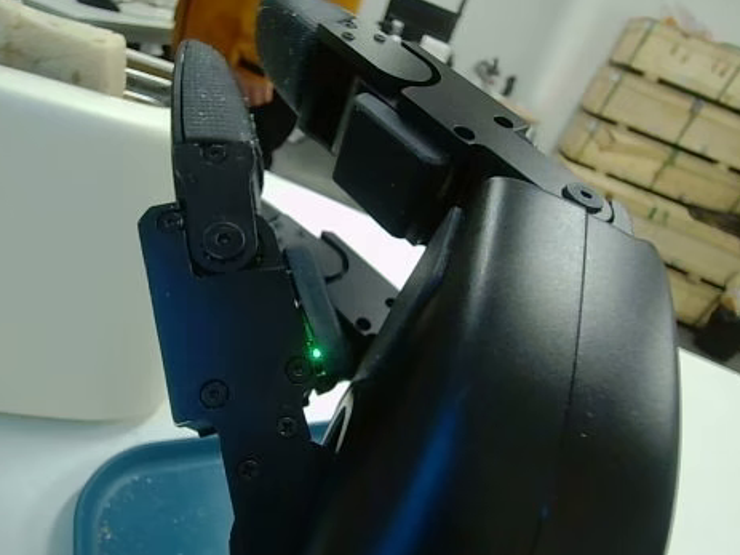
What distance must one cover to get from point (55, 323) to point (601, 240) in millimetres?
215

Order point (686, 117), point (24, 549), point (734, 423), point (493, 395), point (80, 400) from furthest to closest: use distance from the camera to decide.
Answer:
1. point (686, 117)
2. point (734, 423)
3. point (80, 400)
4. point (24, 549)
5. point (493, 395)

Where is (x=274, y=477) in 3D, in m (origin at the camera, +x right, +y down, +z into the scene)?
(-0.014, 0.030, 0.070)

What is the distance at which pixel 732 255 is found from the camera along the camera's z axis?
2874 millimetres

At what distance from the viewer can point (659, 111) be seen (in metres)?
2.98

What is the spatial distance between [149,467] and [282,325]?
0.663ft

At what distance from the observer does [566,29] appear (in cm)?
331.8

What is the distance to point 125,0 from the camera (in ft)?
4.62

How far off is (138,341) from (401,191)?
0.17m

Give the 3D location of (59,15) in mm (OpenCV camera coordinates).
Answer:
(-701, -594, 1045)

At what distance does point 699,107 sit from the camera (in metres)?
2.94

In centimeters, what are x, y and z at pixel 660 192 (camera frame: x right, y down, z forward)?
(179.7, -52.3, 311.5)

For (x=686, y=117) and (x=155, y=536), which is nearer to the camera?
(x=155, y=536)

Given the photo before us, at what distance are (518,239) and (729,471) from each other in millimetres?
489

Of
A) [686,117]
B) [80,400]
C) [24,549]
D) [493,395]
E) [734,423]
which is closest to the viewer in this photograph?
[493,395]

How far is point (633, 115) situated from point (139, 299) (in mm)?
3407

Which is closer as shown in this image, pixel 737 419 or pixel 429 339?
pixel 429 339

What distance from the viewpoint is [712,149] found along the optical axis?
9.843 feet

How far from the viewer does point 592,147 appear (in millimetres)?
3084

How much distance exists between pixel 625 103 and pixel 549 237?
3440 millimetres

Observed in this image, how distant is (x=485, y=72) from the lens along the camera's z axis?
3.60 m

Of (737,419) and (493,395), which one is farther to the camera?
(737,419)

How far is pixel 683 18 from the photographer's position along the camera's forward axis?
10.018ft
